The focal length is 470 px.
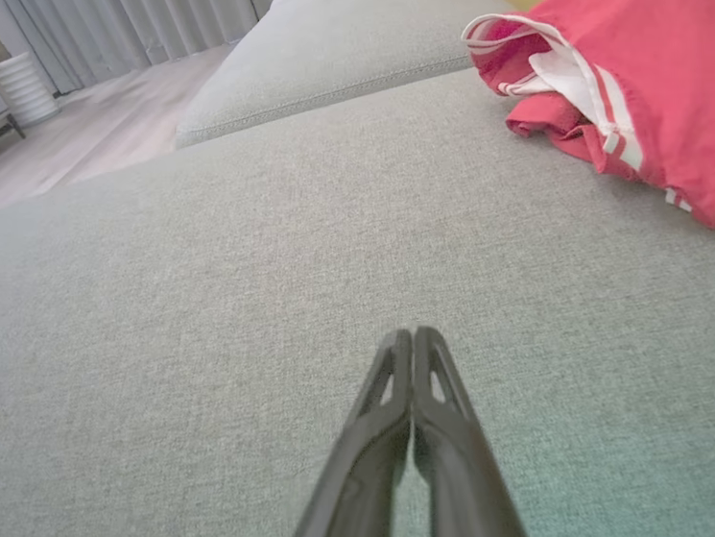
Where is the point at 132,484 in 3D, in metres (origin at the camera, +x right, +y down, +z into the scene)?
(-0.082, 0.079, 0.174)

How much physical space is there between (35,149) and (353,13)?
2398mm

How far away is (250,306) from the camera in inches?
8.72

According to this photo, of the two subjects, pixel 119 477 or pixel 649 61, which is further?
pixel 649 61

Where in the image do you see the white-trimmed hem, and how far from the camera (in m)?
(598, 104), 0.202 m

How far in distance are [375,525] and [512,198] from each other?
0.638 ft

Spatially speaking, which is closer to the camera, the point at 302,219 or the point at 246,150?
the point at 302,219

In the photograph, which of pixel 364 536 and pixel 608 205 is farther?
pixel 608 205

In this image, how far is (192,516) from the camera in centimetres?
15.9

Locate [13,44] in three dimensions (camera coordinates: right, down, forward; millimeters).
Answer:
(-2287, -1489, 3423)

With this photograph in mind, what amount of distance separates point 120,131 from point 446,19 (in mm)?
2102

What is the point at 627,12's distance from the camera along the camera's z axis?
0.23 m

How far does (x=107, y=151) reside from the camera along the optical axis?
211.8 centimetres

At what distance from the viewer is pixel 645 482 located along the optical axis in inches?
4.90

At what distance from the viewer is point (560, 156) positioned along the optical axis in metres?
0.24

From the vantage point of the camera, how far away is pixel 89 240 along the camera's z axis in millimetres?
323

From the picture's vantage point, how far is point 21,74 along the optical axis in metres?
3.13

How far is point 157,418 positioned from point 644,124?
23.3cm
